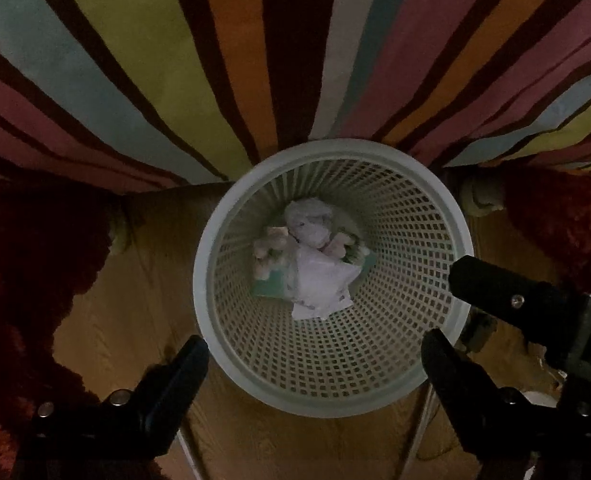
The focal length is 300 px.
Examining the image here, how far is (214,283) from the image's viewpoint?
234mm

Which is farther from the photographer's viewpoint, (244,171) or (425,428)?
(425,428)

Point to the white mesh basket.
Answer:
[224, 334]

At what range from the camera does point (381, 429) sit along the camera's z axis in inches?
19.44

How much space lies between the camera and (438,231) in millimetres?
257

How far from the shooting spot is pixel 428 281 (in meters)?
0.289

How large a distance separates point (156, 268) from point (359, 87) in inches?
16.02

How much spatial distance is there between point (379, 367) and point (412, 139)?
226 millimetres

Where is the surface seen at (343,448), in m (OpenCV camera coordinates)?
(0.094, 0.427, 0.490)

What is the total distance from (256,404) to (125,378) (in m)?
0.253

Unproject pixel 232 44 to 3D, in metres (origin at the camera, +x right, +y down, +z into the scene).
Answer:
(-0.024, -0.071, 0.088)

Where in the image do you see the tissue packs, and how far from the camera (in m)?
(269, 281), 0.368 m

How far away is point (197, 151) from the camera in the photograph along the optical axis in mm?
189

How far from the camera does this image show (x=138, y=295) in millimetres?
429

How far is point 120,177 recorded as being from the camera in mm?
204

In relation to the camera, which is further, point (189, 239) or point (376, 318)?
point (189, 239)

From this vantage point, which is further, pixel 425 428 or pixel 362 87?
pixel 425 428

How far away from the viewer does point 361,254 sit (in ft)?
1.255

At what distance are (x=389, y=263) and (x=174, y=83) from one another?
338mm
